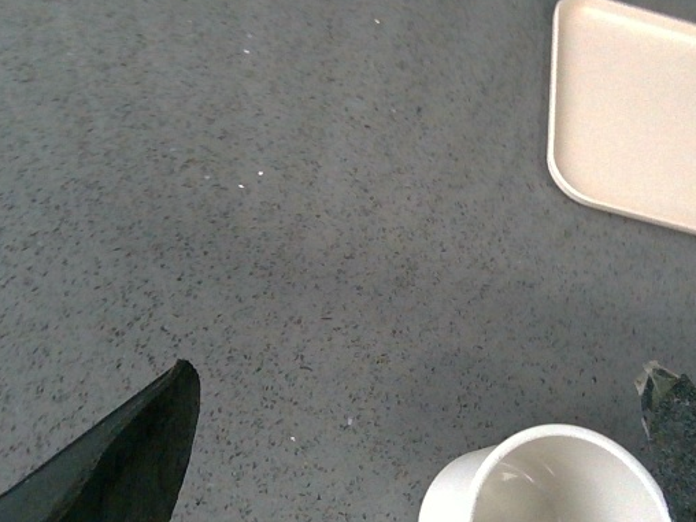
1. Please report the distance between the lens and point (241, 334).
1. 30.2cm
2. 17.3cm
1.
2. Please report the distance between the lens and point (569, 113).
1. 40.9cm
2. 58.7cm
1.
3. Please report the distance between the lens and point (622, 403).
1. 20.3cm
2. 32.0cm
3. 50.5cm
2.
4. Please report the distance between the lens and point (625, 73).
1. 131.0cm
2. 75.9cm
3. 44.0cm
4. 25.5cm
3.
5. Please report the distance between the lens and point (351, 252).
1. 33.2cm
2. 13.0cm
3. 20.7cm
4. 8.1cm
1.
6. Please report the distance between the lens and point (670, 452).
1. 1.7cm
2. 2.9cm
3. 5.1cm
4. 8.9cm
4.
